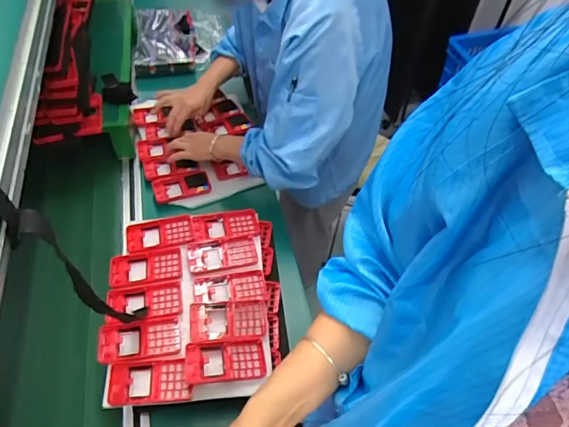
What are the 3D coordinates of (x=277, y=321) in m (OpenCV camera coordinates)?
(-0.012, 0.189, 0.779)

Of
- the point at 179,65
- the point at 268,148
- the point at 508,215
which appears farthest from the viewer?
the point at 179,65

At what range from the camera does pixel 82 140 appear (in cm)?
97.4

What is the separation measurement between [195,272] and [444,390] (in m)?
0.560

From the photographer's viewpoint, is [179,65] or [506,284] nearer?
[506,284]

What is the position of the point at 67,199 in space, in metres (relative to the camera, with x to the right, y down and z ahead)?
(-0.481, -0.031, 0.980)

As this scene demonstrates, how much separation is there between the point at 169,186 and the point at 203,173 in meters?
0.081

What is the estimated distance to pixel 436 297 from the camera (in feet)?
1.167

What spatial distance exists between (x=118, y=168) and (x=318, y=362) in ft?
2.570

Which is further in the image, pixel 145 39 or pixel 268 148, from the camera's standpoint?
pixel 145 39

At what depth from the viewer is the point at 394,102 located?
2.186 metres

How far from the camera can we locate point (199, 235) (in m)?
0.840

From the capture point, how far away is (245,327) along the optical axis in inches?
29.18

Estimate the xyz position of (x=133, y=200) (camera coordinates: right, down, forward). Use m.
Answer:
(-0.363, -0.032, 1.068)

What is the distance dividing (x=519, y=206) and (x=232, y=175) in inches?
32.68

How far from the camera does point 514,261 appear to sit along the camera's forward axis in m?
0.259

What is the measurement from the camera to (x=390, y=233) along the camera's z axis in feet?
1.433

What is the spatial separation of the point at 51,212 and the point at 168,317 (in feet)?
1.336

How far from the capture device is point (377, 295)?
466 mm

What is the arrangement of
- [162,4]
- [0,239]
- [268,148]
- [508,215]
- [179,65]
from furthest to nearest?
[162,4]
[179,65]
[268,148]
[0,239]
[508,215]

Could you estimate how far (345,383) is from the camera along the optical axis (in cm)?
47.0

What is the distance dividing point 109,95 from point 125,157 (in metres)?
0.159

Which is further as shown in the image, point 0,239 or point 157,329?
point 157,329
